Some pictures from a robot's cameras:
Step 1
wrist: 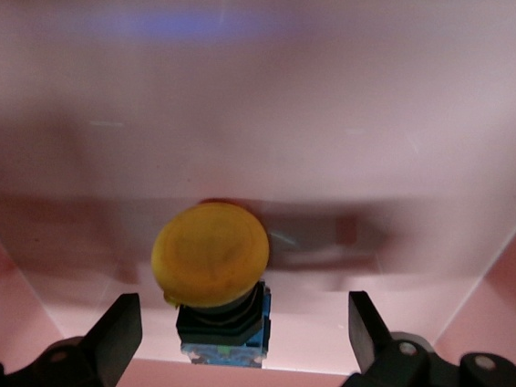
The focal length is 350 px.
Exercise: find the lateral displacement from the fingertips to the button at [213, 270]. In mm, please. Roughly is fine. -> left by 8 millimetres
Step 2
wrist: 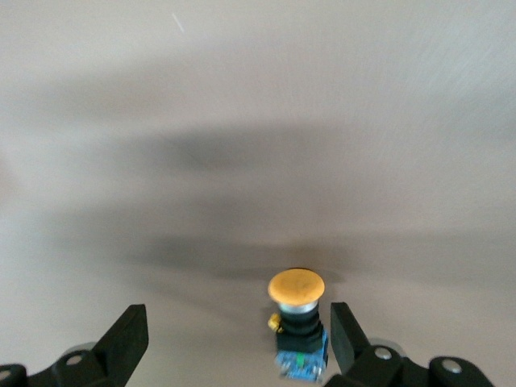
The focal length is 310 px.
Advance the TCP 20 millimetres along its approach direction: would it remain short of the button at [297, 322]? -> yes
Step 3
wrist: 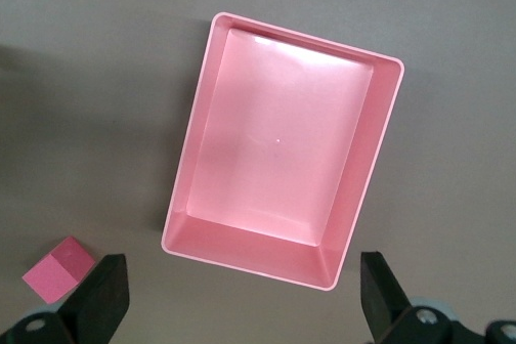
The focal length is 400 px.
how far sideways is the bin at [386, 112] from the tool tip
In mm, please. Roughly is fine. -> right by 159 millimetres
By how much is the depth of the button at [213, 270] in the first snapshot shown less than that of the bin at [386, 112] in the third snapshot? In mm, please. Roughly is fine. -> 379 millimetres
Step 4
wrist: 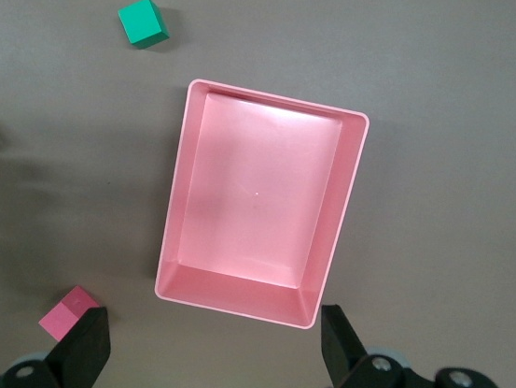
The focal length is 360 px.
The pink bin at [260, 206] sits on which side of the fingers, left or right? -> right
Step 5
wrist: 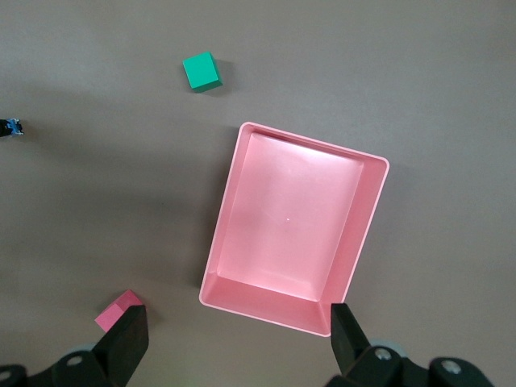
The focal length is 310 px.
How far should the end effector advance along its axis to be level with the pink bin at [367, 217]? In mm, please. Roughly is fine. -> 347 millimetres
